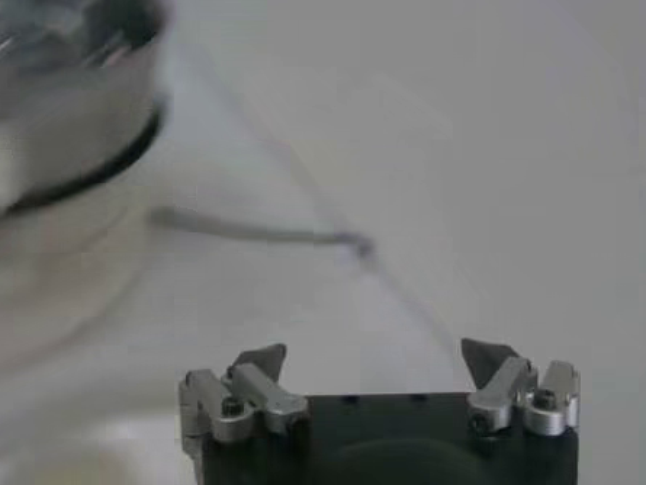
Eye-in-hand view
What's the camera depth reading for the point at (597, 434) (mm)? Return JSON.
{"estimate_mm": 374}
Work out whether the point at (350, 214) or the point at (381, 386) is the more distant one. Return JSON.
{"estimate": "point at (350, 214)"}
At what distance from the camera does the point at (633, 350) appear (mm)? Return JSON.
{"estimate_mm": 337}
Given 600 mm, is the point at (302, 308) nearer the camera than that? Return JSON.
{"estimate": true}
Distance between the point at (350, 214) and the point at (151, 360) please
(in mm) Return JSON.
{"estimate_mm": 250}
